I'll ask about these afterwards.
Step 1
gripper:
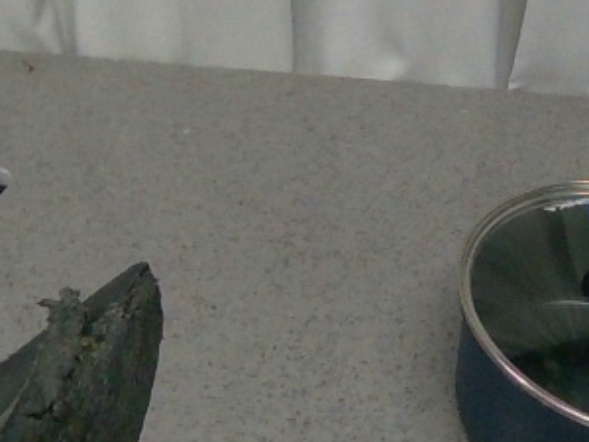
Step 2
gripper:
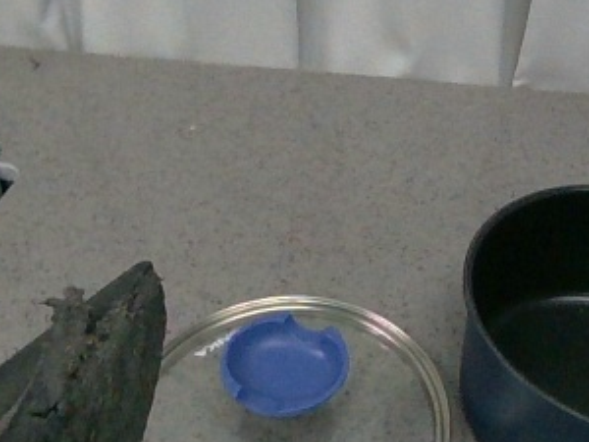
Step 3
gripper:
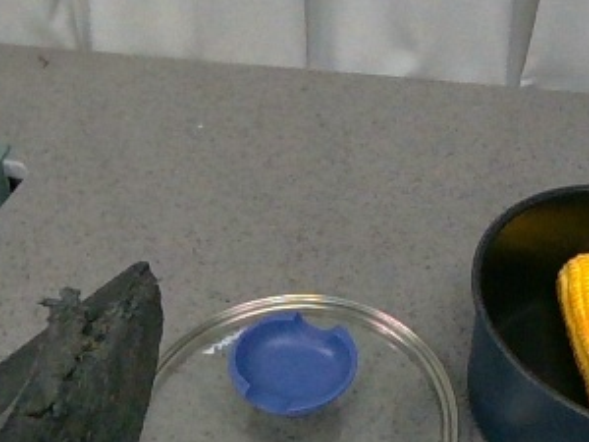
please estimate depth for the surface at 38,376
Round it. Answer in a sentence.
From the lens, the surface at 38,376 is about 0.08 m away.
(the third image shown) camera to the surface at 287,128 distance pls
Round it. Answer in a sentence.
Seen from the camera, the surface at 287,128 lies at a depth of 0.64 m.
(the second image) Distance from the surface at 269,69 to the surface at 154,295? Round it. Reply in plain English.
Straight-line distance, the surface at 154,295 to the surface at 269,69: 0.64 m.
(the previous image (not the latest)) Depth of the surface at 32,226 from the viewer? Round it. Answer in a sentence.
The camera sees the surface at 32,226 at a depth of 0.56 m.
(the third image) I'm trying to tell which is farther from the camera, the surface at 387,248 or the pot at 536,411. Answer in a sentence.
Given the surface at 387,248 and the pot at 536,411, the farther one from the lens is the surface at 387,248.
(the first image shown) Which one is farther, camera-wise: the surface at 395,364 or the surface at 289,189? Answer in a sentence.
When the surface at 395,364 and the surface at 289,189 are compared by camera distance, the farther is the surface at 289,189.
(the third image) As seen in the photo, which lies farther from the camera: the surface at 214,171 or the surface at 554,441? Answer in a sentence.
Of the surface at 214,171 and the surface at 554,441, the more remote from the camera is the surface at 214,171.
